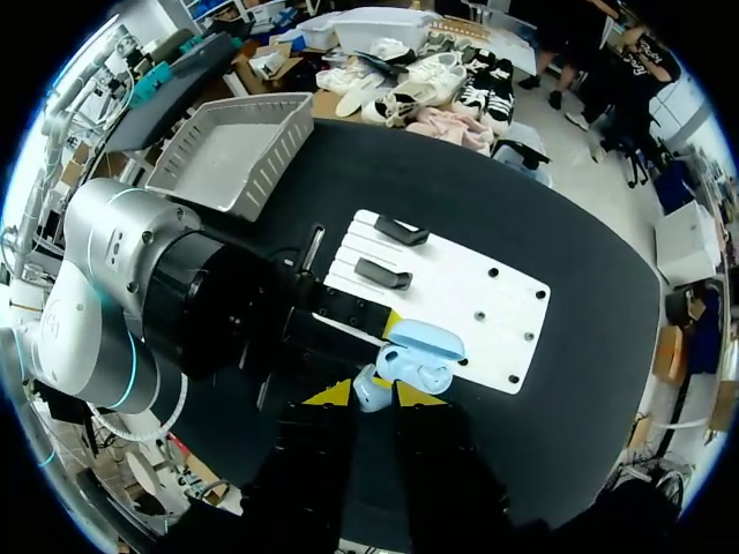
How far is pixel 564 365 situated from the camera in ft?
0.888

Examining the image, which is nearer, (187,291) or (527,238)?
(187,291)

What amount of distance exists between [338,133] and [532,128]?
1.619 meters

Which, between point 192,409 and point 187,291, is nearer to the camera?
point 187,291

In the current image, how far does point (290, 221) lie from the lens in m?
0.342

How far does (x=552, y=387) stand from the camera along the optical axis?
10.54 inches

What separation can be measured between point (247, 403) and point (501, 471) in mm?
400

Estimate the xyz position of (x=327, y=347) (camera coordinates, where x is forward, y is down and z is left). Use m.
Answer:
(0.305, 0.075, 0.061)

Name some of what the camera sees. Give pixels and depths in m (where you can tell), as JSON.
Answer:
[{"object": "earbud", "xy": [370, 391]}, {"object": "open case", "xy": [422, 359], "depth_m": 0.145}]

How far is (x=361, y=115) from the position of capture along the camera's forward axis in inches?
24.24

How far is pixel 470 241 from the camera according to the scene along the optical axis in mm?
312

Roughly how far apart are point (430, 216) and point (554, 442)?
41.3cm

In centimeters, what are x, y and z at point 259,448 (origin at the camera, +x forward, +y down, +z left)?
(28.9, 24.7, 17.9)

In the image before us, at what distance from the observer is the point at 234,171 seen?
37.4 centimetres

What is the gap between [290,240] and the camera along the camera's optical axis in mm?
336

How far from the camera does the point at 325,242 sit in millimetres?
330

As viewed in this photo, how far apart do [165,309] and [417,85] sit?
809mm

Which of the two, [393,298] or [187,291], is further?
[393,298]
